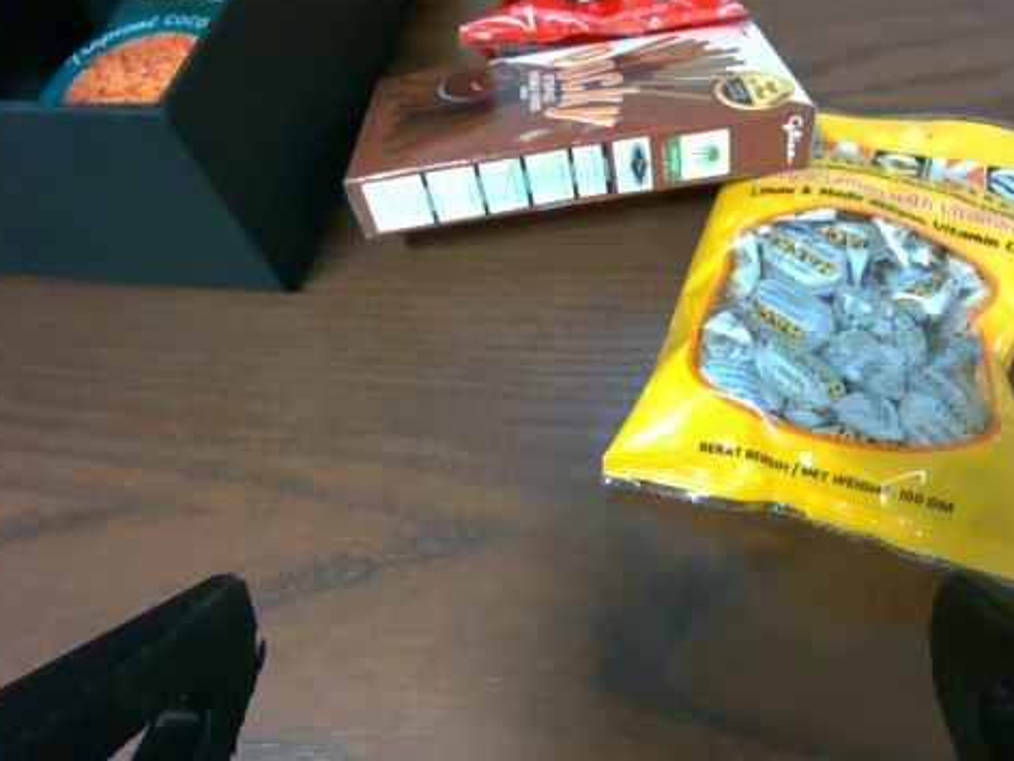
Along its longest axis, how long is the box at pixel (576, 125)? Answer: 14.3 cm
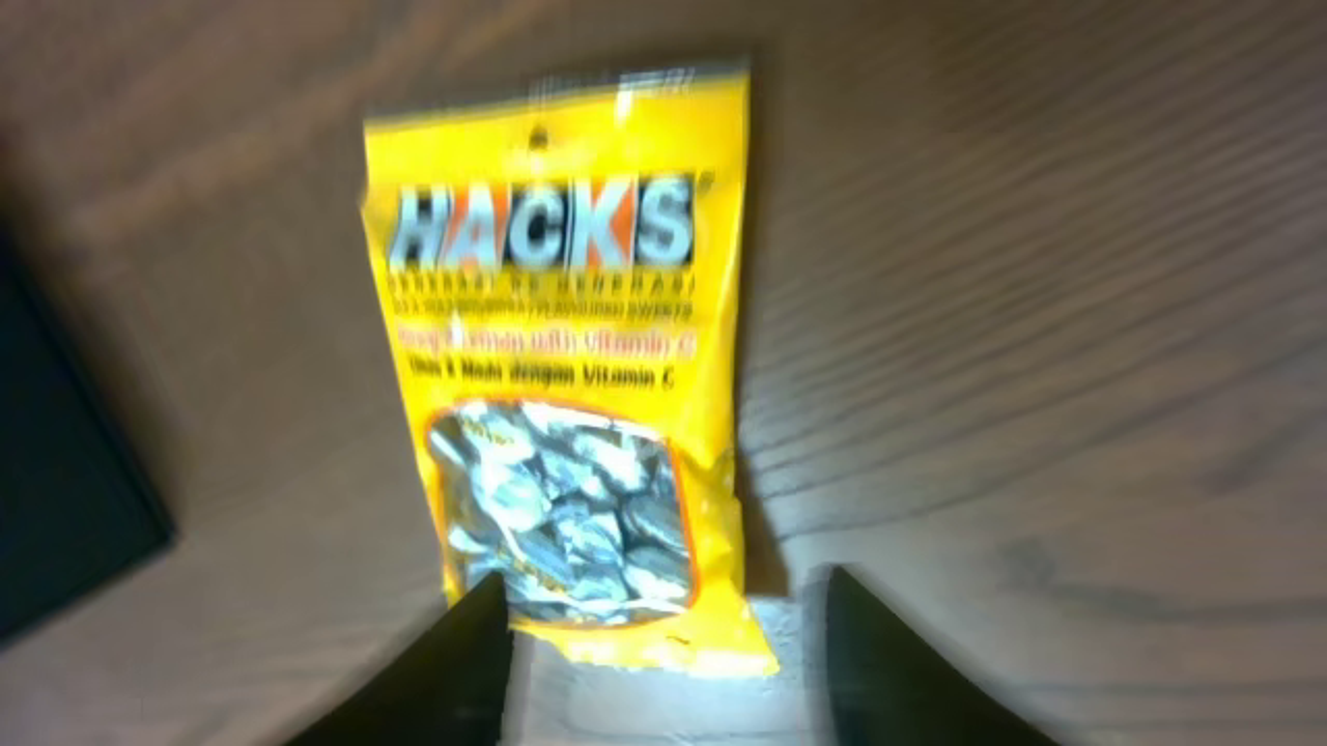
Along its longest axis, how long is the yellow bag? Answer: 16.6 cm
